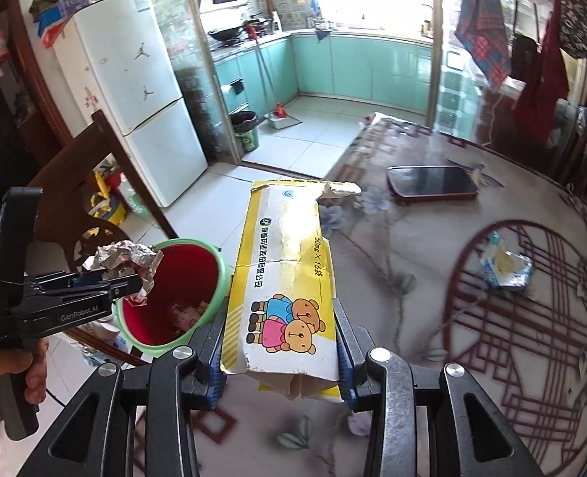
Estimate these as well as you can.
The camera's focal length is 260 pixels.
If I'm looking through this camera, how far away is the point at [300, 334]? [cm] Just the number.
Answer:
8.8
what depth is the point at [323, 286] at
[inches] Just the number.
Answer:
4.2
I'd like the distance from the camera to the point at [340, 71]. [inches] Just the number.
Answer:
85.3
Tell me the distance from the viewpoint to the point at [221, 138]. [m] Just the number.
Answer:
1.743
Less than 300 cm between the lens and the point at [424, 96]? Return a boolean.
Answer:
true
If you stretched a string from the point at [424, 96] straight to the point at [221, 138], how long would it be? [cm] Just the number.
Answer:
188.1
